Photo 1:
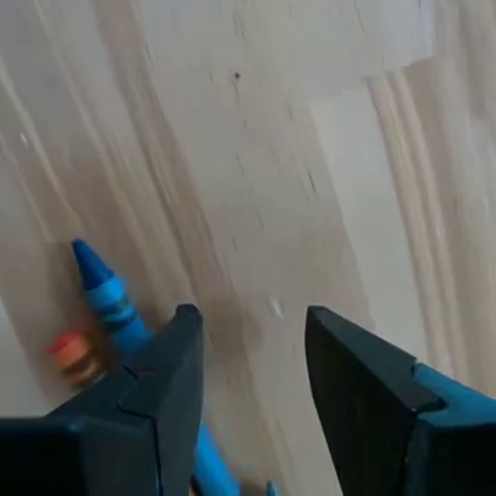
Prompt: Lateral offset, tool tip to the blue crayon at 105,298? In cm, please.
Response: The sideways correction needed to align the end effector with the blue crayon at 105,298 is 3.8 centimeters to the left.

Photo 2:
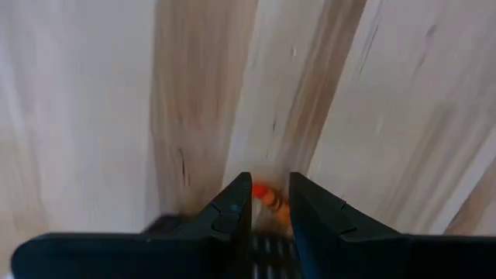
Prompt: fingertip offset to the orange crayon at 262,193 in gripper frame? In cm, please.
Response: From the current fingertip position, the orange crayon at 262,193 is reached by moving 0.3 centimeters to the left, 1.8 centimeters down and 2.3 centimeters forward.

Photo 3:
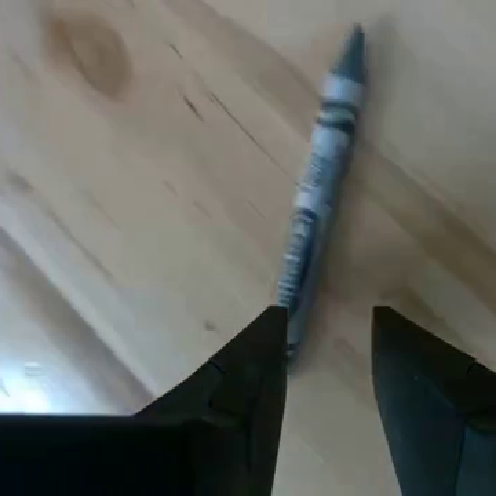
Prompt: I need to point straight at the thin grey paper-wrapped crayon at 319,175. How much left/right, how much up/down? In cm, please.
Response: Depth aside, aligning with the thin grey paper-wrapped crayon at 319,175 needs a move of 0.4 centimeters to the left and 3.6 centimeters up.

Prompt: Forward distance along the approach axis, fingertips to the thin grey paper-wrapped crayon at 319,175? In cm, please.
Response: Only counting the approach direction, the thin grey paper-wrapped crayon at 319,175 is forward of the fingertip plane by 1.2 centimeters.

